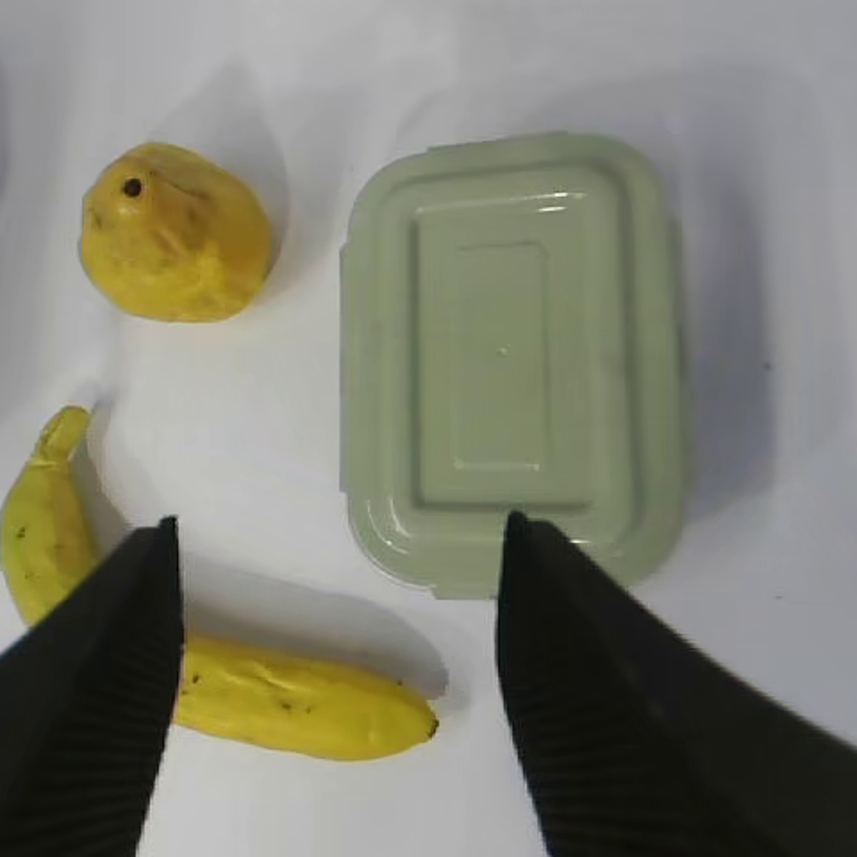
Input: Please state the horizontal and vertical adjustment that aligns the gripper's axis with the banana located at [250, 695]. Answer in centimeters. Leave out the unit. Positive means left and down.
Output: (2.8, 15.7)
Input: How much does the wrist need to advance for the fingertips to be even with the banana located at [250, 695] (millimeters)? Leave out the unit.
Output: 146
